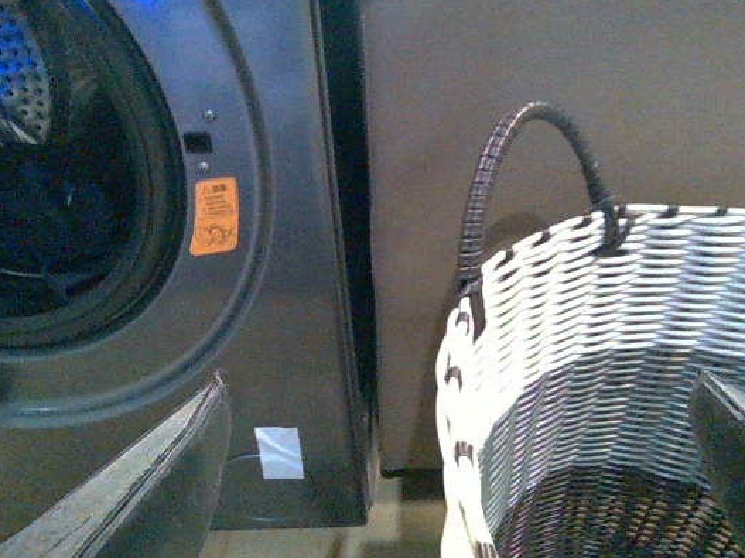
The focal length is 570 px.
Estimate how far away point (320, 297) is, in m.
0.434
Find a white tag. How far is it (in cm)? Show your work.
Location: (282, 452)
Endpoints: (258, 455), (302, 450)
Size in pixels = √((302 - 258)² + (455 - 450)²) = 44 px
True size ≈ 4.2 cm
Depth = focal length · true size / size in pixels = 570 · 4.2 / 44 = 54.4 cm
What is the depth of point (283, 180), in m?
0.383
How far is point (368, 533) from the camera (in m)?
0.618
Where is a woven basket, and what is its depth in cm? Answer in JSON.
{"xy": [625, 328], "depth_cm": 41.5}
